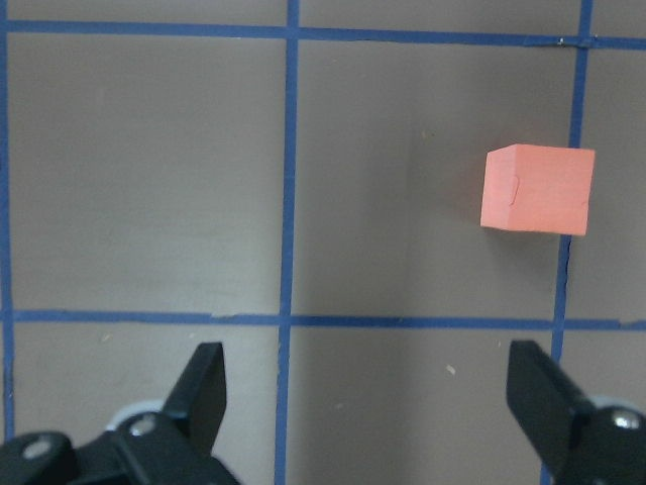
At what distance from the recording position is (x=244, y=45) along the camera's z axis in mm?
386

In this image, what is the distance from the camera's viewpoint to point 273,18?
1.261 feet

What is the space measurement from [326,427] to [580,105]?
353mm

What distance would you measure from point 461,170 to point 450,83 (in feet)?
0.24

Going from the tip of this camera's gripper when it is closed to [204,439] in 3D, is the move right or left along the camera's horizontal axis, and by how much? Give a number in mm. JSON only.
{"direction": "left", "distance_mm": 44}

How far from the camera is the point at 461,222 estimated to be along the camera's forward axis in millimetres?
404

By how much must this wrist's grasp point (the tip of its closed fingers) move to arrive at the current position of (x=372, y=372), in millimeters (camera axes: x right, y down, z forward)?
(25, 77, 255)

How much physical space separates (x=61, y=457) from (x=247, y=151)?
1.065 ft

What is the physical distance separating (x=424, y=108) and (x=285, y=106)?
4.56 inches

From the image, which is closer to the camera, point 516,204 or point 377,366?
point 516,204

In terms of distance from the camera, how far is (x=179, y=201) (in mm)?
397

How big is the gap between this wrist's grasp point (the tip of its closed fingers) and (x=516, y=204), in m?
0.23

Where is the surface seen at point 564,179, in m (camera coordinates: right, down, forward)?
(0.170, -0.045, 0.342)

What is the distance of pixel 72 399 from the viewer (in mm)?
412

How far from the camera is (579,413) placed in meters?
0.11

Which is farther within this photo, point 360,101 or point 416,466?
point 416,466

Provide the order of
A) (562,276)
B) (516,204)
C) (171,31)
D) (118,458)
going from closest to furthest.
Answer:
(118,458)
(516,204)
(171,31)
(562,276)

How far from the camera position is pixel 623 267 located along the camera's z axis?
41.0 cm

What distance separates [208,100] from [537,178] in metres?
0.27

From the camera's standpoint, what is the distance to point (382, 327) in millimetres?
411

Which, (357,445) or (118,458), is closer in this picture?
(118,458)

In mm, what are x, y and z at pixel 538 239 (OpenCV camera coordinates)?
(178, -1, 406)

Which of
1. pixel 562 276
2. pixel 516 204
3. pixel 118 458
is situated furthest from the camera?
pixel 562 276

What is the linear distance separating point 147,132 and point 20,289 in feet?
0.57

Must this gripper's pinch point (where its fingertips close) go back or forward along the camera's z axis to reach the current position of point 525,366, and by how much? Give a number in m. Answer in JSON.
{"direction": "back", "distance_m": 0.028}

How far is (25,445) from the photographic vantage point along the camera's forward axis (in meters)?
0.09

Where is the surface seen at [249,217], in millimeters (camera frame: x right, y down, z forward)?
(-69, -20, 399)
